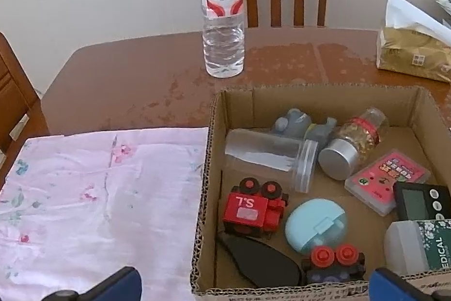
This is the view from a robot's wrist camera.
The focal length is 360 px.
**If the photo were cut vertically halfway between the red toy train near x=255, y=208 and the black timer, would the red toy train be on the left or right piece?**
left

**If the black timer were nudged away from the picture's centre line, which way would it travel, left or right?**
right

